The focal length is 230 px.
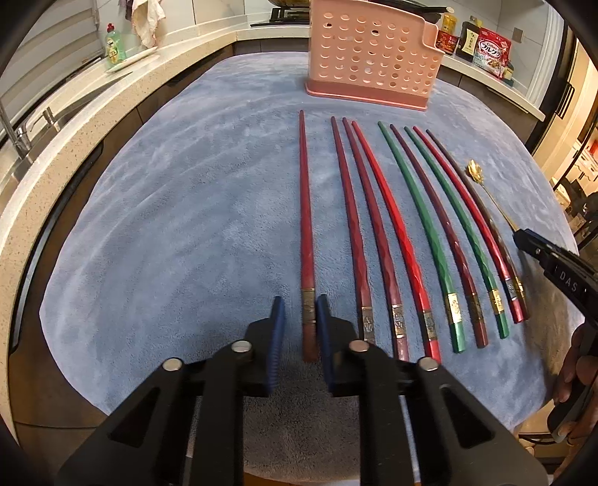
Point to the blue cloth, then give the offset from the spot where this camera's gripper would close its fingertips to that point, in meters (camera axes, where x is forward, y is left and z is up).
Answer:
(187, 232), offset (0.016, 0.078, 0.042)

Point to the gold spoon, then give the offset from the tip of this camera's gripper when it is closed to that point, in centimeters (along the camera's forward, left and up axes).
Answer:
(477, 172), offset (6.2, -20.0, 11.4)

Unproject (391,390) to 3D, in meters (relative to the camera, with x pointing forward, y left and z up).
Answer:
(0.053, -0.027, -0.043)

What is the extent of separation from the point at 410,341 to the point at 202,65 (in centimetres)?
63.4

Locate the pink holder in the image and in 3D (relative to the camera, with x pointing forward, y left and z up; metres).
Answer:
(370,56), at (0.204, -0.087, 0.228)

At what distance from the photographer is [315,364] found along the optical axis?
10.9 centimetres

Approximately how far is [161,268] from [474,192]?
279mm

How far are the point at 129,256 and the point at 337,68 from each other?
30.0 centimetres

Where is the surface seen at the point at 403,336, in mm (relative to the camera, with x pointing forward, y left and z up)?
(114, -59, -53)

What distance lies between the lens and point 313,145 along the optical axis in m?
0.197

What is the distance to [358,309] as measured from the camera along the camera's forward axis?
12.3 cm

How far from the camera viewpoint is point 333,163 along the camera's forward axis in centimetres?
18.5

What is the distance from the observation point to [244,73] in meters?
0.316

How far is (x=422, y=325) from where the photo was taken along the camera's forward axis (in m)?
0.118

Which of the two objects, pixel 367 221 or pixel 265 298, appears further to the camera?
pixel 367 221

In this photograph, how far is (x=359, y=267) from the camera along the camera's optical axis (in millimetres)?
135

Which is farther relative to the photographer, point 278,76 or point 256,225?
point 278,76

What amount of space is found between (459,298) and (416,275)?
0.132 feet

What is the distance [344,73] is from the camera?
22.9cm

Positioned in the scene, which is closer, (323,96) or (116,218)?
(116,218)
